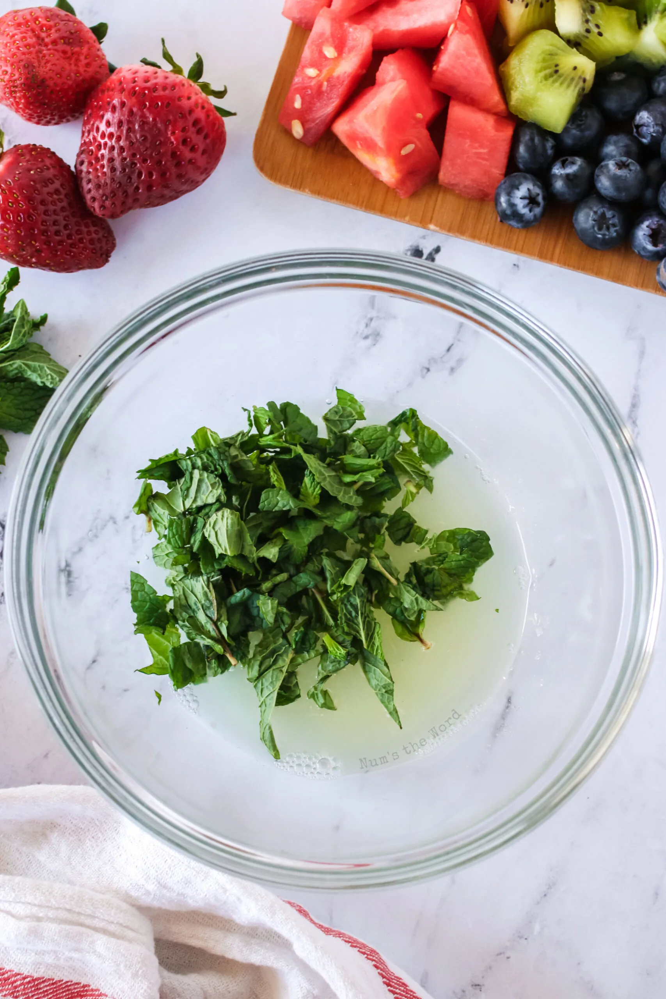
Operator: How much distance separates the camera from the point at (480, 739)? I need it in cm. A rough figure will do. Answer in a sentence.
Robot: The camera is separated from the point at (480, 739) by 38 centimetres.
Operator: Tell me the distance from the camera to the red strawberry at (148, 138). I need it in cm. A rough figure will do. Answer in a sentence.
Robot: The red strawberry at (148, 138) is at a depth of 37 centimetres.
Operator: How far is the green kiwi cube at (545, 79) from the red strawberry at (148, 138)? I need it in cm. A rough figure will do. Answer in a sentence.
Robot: The 3D distance between the green kiwi cube at (545, 79) and the red strawberry at (148, 138) comes to 11 centimetres.
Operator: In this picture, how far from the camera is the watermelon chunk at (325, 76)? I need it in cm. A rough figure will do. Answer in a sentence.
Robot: The depth of the watermelon chunk at (325, 76) is 39 centimetres.
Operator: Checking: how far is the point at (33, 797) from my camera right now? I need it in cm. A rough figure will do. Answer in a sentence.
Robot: Measured from the camera, the point at (33, 797) is 38 centimetres away.
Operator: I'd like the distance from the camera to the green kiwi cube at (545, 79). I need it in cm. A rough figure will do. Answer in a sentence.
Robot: The camera sees the green kiwi cube at (545, 79) at a depth of 38 centimetres.
